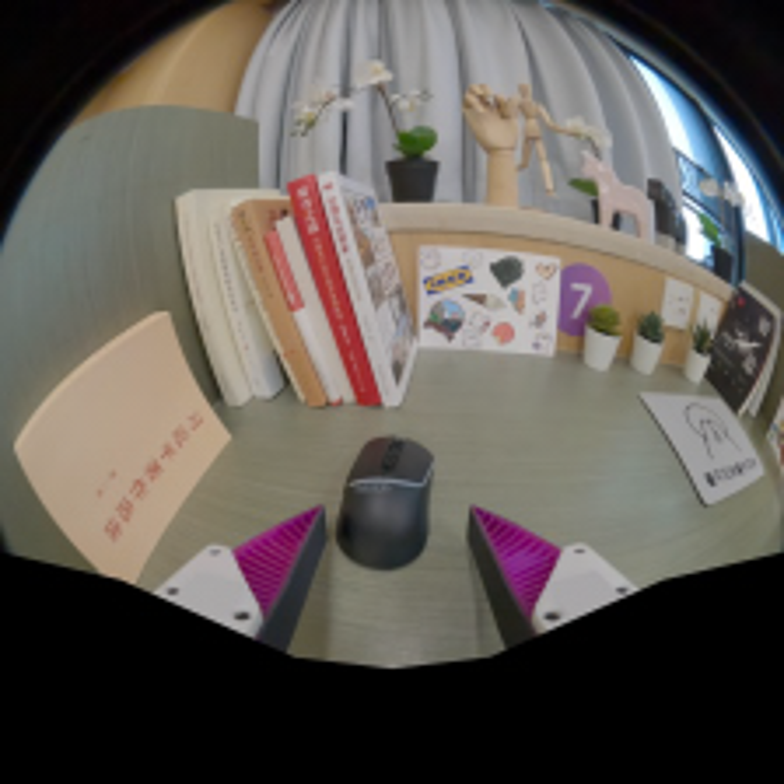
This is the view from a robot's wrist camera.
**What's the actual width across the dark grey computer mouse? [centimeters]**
About 6.0 centimeters, judging by the image.

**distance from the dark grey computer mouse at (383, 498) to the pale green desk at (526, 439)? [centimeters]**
Estimated: 16.1 centimeters.

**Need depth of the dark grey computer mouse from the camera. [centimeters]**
Approximately 18.2 centimeters.

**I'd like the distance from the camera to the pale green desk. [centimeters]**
Maybe 27.0 centimeters.

